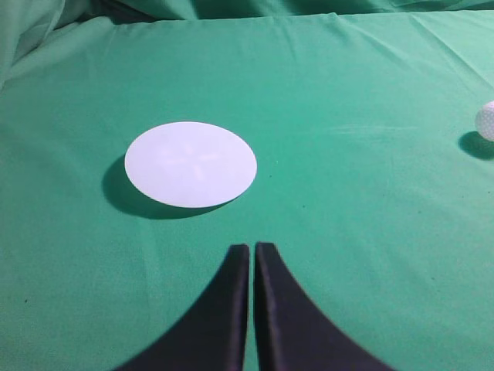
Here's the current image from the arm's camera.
(1) Looking down from my wrist, is the white dimpled ball off to my left? Reply YES or NO.
Solution: NO
(2) State the distance between the gripper fingertips and the white round plate located at (186, 164). A rough figure will do.
Solution: Looks like 232 millimeters.
(3) How far does the hand need to go straight ahead to be even with the white dimpled ball? A rough figure will do.
Solution: 258 millimeters.
